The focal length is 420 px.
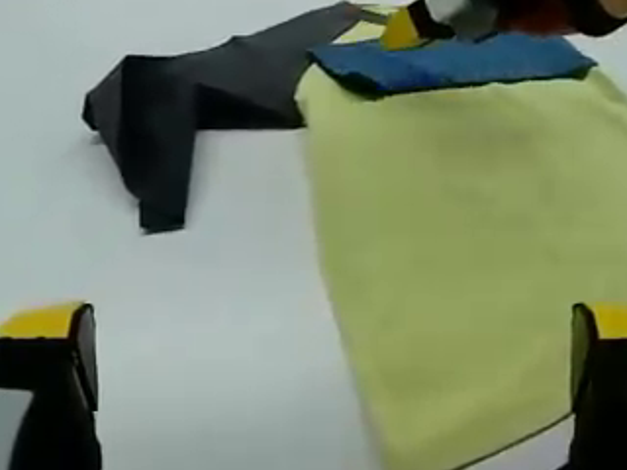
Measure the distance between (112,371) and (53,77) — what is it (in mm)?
314

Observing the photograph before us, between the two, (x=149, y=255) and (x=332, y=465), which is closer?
(x=332, y=465)

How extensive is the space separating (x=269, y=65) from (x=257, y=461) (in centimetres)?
29.7

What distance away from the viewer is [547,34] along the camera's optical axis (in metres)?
0.223

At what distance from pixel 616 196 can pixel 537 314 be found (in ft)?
0.413

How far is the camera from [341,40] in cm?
36.3

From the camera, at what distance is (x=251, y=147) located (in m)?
0.274

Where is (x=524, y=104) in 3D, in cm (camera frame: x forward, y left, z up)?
(29.9, -17.6, 10.1)

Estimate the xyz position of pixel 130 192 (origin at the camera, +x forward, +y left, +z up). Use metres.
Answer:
(0.234, 0.111, 0.021)

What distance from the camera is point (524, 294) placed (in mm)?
199

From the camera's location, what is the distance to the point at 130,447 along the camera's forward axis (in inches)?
6.16

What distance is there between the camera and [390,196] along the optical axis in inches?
9.52

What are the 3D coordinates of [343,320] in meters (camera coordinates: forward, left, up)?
(0.199, -0.014, -0.042)

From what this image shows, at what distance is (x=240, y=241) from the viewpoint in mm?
229

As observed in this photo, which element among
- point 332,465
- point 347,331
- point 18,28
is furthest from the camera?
point 18,28

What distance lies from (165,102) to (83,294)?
5.41 inches

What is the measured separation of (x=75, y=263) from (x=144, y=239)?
46mm

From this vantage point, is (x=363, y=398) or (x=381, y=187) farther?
(x=381, y=187)

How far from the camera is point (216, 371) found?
0.183 meters

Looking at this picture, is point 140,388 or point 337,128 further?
point 337,128

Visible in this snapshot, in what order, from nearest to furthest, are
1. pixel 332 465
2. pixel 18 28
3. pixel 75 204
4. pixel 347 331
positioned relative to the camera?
pixel 332 465
pixel 347 331
pixel 75 204
pixel 18 28

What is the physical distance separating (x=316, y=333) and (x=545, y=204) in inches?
6.43

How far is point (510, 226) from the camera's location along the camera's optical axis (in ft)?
0.744
